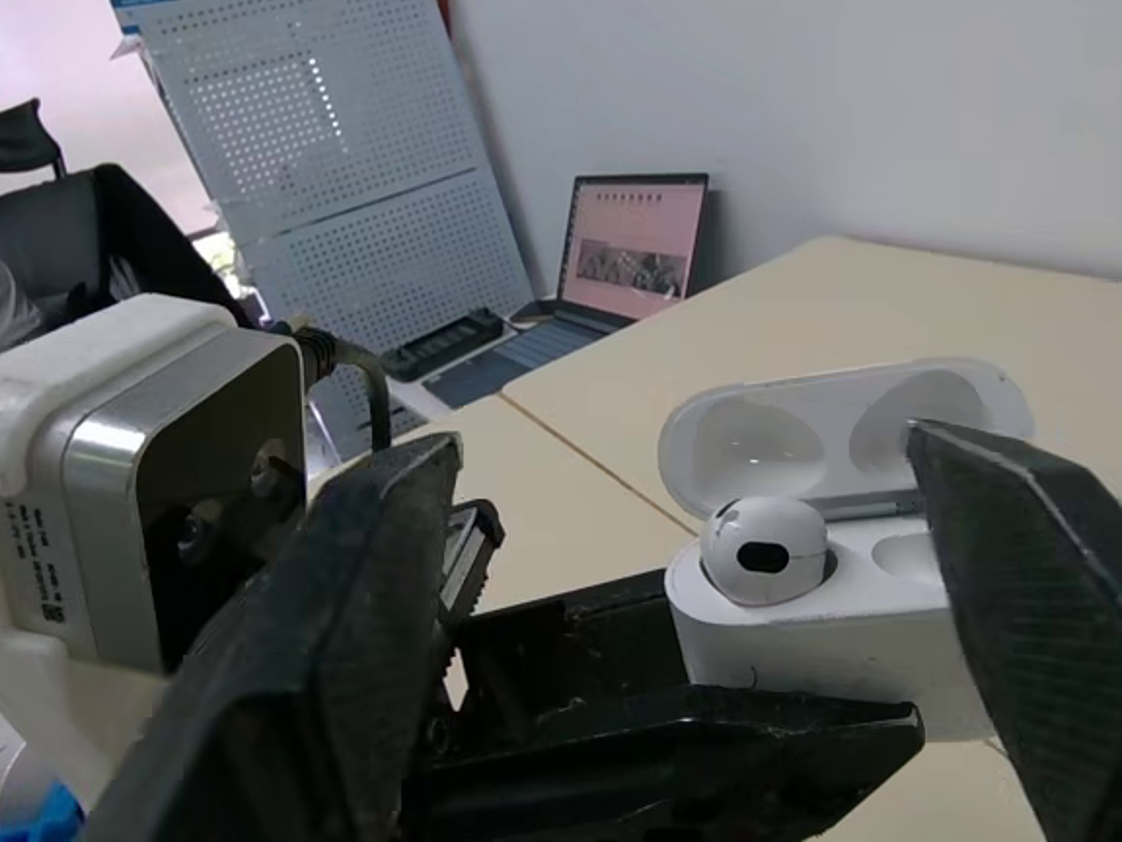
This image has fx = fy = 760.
<question>Assess: is the white earbud too wide for a finger spread of 3.8 cm? Write 1 for yes and 0 for no.</question>
<answer>0</answer>
<question>How do I get the earbud case at (821, 441) to the location of the white earbud at (764, 544)? Answer in camera directions: left/right, up/down, forward/back.</question>
<answer>left: 1.1 cm / down: 1.3 cm / back: 1.4 cm</answer>
